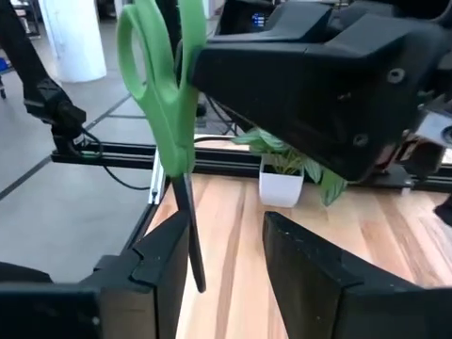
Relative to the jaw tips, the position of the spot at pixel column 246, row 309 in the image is lower.
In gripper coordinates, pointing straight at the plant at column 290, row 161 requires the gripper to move down.
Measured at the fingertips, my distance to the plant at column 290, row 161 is 15.1 in.
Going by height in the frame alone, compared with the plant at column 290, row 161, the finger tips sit lower.
